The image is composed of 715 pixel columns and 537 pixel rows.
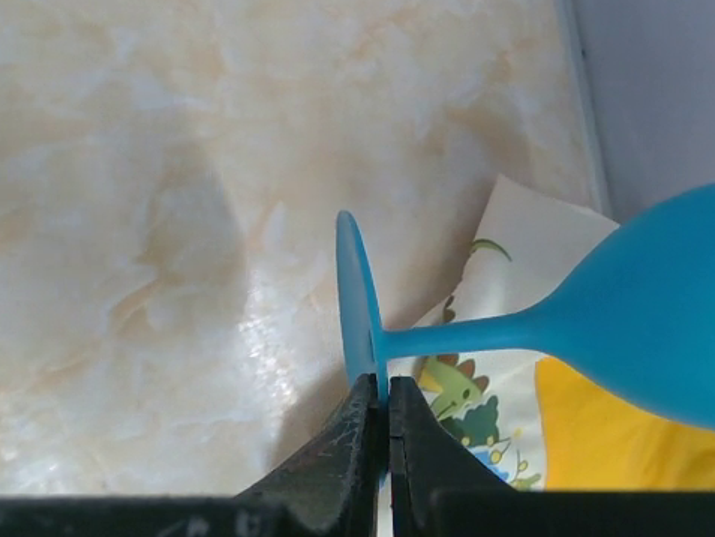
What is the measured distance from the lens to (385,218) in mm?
270

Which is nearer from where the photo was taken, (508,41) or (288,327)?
(288,327)

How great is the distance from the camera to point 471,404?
251 mm

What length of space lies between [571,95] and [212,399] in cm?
23.7

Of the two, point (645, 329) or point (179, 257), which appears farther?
point (179, 257)

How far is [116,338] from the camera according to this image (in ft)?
0.740

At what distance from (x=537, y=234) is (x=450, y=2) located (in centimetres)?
11.4

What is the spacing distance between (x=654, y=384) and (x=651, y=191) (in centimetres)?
26.6

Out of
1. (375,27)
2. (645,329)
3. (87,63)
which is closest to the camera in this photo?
(645,329)

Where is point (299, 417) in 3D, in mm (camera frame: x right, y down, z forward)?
(-26, 66, 260)

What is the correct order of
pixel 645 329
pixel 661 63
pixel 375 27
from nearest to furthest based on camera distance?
pixel 645 329 → pixel 375 27 → pixel 661 63

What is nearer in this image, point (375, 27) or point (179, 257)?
point (179, 257)

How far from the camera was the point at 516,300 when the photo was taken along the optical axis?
25.4 cm

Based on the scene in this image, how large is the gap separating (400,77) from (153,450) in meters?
0.189

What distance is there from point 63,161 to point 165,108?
40 millimetres

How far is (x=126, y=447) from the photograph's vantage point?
9.08 inches

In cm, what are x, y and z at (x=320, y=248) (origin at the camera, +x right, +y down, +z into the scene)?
(-1.6, -0.8, 25.7)

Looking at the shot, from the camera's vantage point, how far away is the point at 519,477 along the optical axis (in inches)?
10.10

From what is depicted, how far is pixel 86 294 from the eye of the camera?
8.65 inches

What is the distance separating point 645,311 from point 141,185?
17.8 cm

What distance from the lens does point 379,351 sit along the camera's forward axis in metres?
0.138

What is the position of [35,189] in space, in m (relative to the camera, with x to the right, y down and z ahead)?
(-0.110, -0.027, 0.210)

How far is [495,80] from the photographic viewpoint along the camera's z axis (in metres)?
0.288
